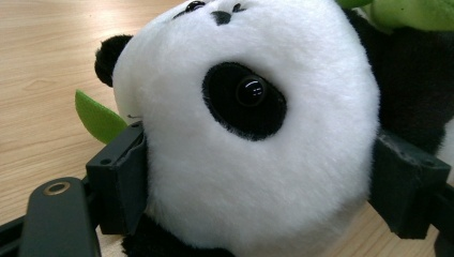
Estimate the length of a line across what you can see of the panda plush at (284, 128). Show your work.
Physical size ≈ 7.6 cm
Edges: (145, 128), (376, 128)
Size in the image = 376 - 145 = 231 px
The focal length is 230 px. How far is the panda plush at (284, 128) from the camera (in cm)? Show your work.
Depth = focal length · physical size / size in the image = 230 · 7.6 / 231 = 7.6 cm
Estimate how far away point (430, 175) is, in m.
0.061
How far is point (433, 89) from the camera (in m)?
0.084
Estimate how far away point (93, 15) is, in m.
0.274
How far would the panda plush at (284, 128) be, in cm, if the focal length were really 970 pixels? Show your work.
Depth = focal length · physical size / size in the image = 970 · 7.6 / 231 = 31.9 cm
